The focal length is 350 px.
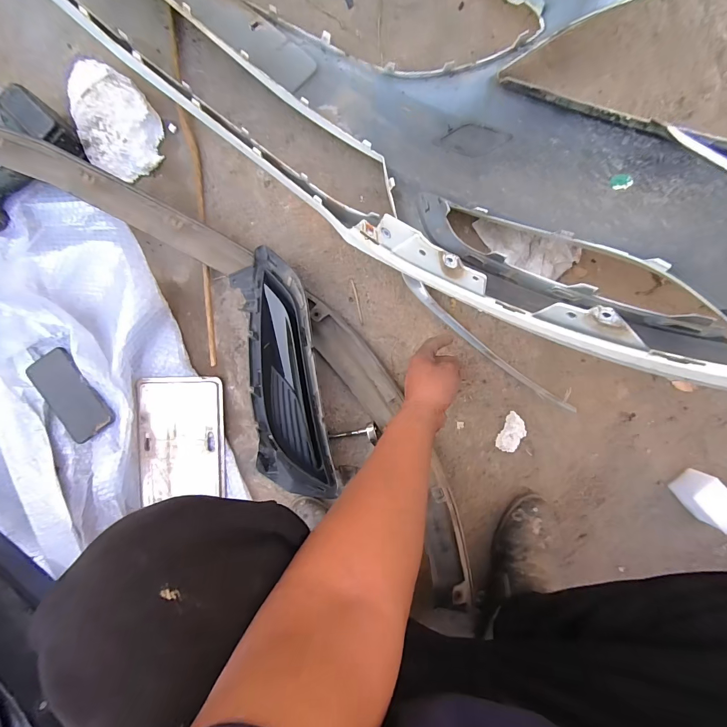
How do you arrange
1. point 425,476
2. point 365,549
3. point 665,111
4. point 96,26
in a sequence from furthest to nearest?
point 665,111, point 96,26, point 425,476, point 365,549

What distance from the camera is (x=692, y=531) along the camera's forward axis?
1.959 feet

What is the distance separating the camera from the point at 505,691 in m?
0.28

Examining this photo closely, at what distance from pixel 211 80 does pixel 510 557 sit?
3.156 ft

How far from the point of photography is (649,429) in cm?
59.6

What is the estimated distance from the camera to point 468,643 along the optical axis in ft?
1.13

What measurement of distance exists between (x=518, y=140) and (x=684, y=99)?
0.31 meters

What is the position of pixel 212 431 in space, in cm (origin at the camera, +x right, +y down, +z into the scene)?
(-26.6, 12.0, 61.9)

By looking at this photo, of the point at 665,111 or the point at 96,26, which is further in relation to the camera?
the point at 665,111

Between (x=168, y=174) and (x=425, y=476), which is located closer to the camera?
(x=425, y=476)

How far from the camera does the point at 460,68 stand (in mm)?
586

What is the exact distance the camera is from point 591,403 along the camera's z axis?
599 millimetres

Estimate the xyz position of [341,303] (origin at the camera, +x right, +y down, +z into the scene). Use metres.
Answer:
(-0.040, -0.108, 0.629)

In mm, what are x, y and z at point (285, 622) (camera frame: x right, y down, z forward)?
(-48, 159, 216)

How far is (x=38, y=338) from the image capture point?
60.8cm

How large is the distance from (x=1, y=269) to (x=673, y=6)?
1.24 metres

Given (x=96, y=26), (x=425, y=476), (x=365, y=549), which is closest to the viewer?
(x=365, y=549)

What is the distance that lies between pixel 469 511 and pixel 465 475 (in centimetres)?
6.0

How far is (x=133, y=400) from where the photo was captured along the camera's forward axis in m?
0.62

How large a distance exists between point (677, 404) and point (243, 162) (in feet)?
2.80

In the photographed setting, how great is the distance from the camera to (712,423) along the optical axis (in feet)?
1.96

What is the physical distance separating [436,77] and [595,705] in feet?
2.64
